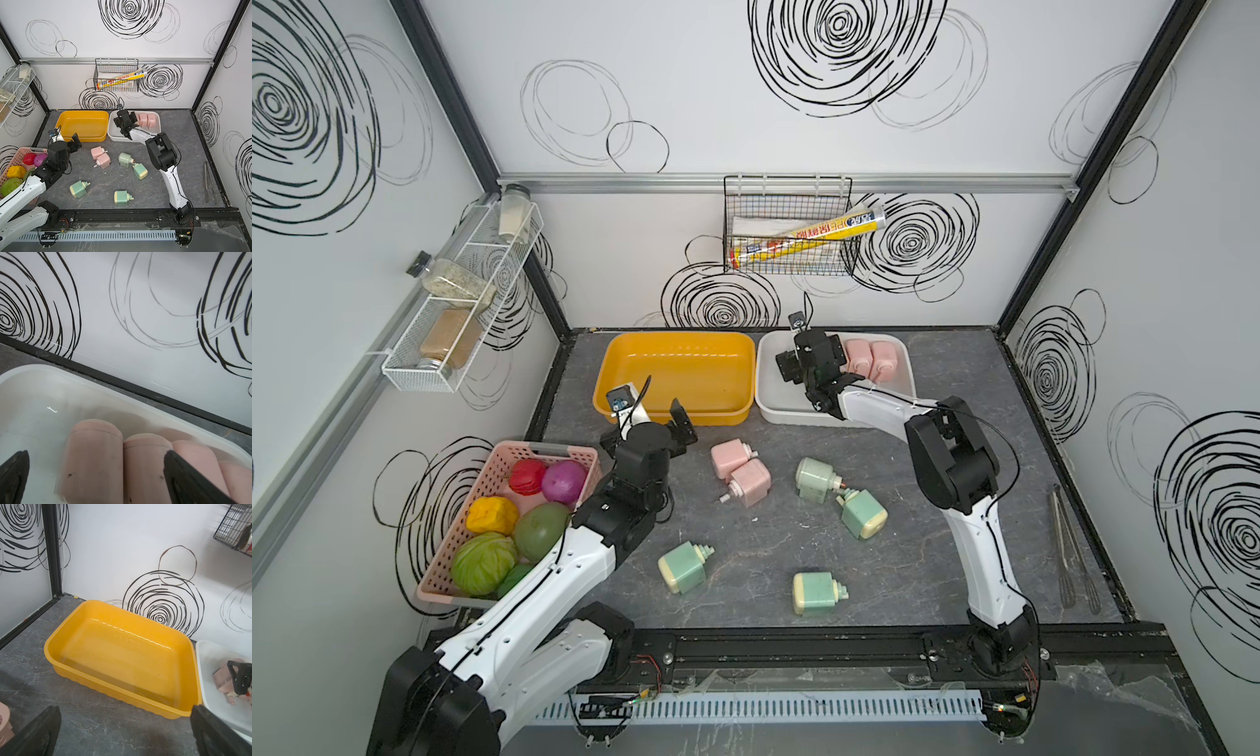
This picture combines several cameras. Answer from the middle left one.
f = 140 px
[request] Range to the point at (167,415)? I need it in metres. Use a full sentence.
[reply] The distance between the lens and the point at (167,415) is 0.203 m.
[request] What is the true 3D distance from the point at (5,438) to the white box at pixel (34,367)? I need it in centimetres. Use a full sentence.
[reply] Measured point to point, the point at (5,438) and the white box at pixel (34,367) are 9.0 cm apart.
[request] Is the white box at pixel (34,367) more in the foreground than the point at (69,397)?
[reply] yes
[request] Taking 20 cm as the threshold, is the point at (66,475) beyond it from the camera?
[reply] no
